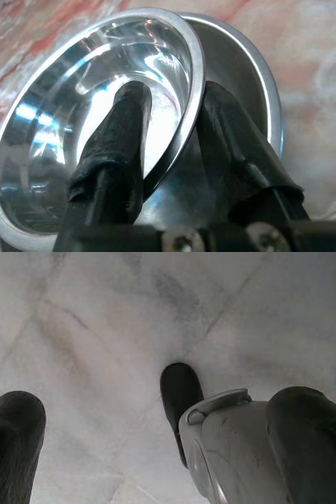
Depth reading at the pale marble floor at (70, 330), in centimetres? 57.2 cm.
At what distance from the camera does point (100, 373) appear, in centimetres? 58.0 cm.
Estimate depth: point (63, 393). Report lengths in centimetres. 58.2 cm.
What is the distance between the camera and point (130, 277), in centimetres? 56.4 cm.
